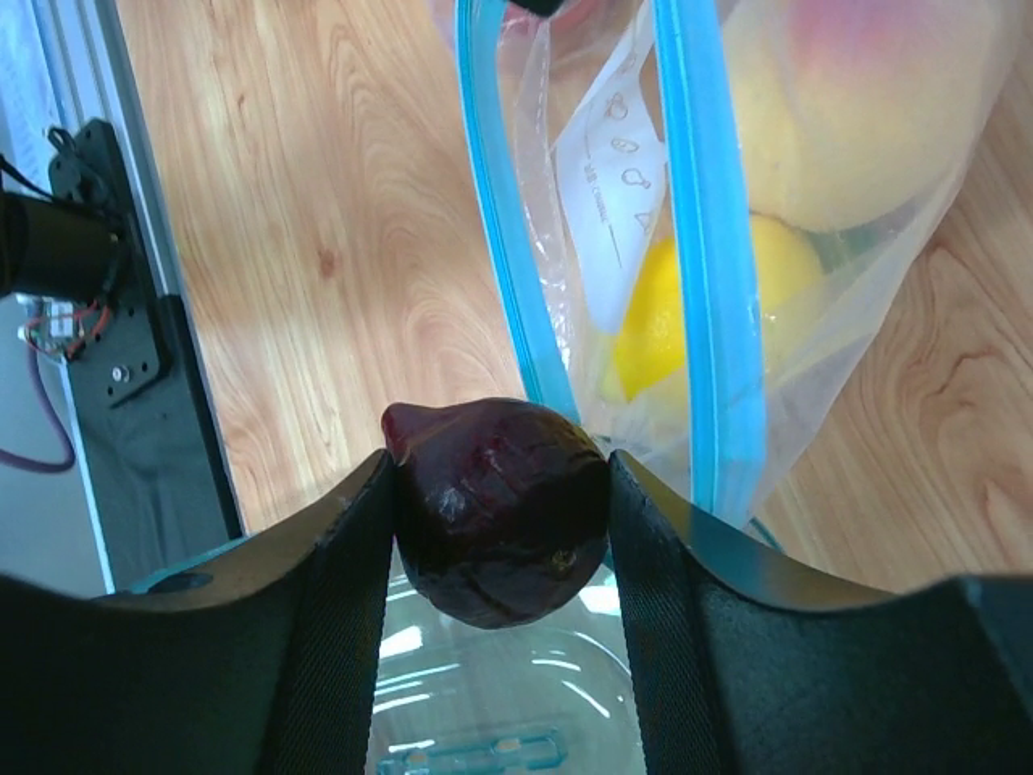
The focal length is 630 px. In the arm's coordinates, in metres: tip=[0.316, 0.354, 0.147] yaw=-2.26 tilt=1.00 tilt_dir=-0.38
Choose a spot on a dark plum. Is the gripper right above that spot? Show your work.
Dark plum: pixel (501, 532)
Spot straight below the gripper: (504, 470)
Gap right in the picture ≈ 0.010 m
Gap up in the picture ≈ -0.010 m
Picture right, in the arm's axes = (cos(yaw), sin(yaw)) = (cos(-2.26), sin(-2.26)) = (-0.636, -0.772)
Picture up, in the arm's axes = (-sin(yaw), cos(yaw)) = (0.772, -0.636)
Move = gap right * picture right + gap up * picture up = 0.010 * (-0.636, -0.772) + (-0.010) * (0.772, -0.636) = (-0.014, -0.001) m
New position = tip + move = (0.316, 0.354) + (-0.014, -0.001) = (0.302, 0.353) m
Length of the move = sqrt((-0.014)^2 + (-0.001)^2) = 0.014 m
Lined up (within 0.02 m)? 0.014 < 0.02, so yes
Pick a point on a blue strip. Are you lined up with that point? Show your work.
Blue strip: pixel (707, 189)
Spot straight below the gripper: (504, 470)
Gap right in the picture ≈ 0.052 m
Gap up in the picture ≈ 0.050 m
Picture right, in the arm's axes = (cos(yaw), sin(yaw)) = (cos(-2.26), sin(-2.26)) = (-0.636, -0.772)
Picture up, in the arm's axes = (-sin(yaw), cos(yaw)) = (0.772, -0.636)
Move = gap right * picture right + gap up * picture up = 0.052 * (-0.636, -0.772) + 0.050 * (0.772, -0.636) = (0.006, -0.072) m
New position = tip + move = (0.316, 0.354) + (0.006, -0.072) = (0.322, 0.282) m
Length of the move = sqrt(0.006^2 + (-0.072)^2) = 0.072 m
Lined up (within 0.02 m)? 0.072 >= 0.02, so no
